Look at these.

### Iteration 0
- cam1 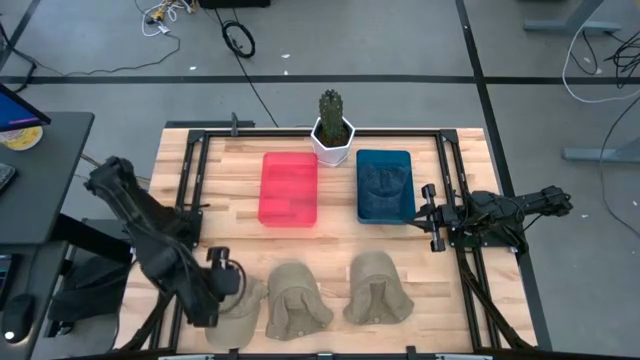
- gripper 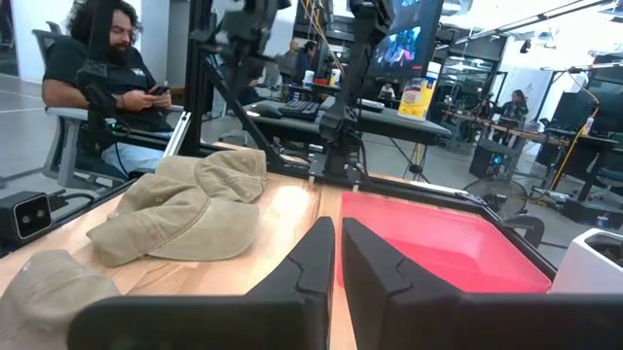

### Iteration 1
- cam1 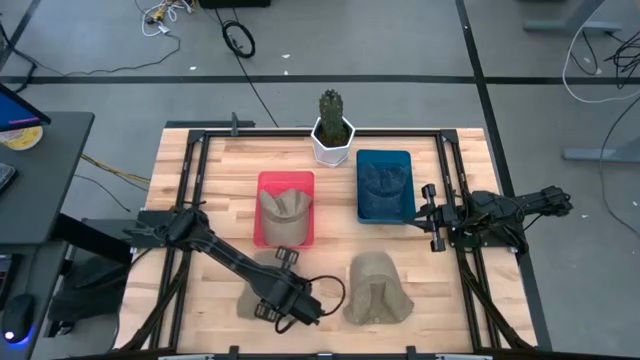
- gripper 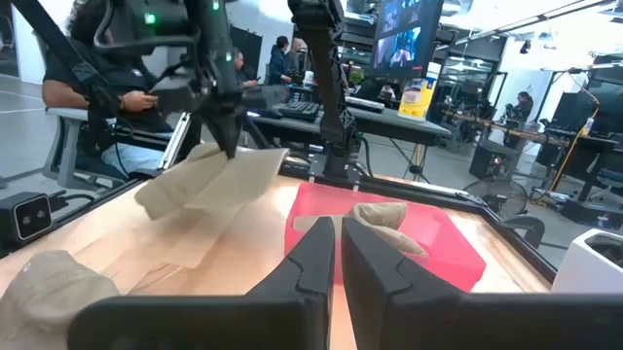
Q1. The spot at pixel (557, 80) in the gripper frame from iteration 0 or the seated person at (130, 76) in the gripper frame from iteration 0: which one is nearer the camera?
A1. The seated person at (130, 76) in the gripper frame from iteration 0

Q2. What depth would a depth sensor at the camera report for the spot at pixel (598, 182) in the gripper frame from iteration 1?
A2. 357 centimetres

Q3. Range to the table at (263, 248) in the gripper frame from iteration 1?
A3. 45 centimetres

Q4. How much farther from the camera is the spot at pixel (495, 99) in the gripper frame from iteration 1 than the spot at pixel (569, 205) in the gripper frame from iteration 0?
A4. 108 centimetres

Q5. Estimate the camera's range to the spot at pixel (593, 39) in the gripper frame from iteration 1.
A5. 400 centimetres

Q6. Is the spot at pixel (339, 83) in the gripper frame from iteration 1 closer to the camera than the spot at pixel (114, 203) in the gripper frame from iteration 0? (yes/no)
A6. No

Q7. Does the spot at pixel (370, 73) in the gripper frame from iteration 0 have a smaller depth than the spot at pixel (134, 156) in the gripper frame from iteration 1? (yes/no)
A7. No

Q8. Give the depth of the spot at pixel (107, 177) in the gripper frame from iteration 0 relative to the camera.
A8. 151 centimetres

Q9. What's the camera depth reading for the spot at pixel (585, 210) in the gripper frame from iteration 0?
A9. 352 centimetres

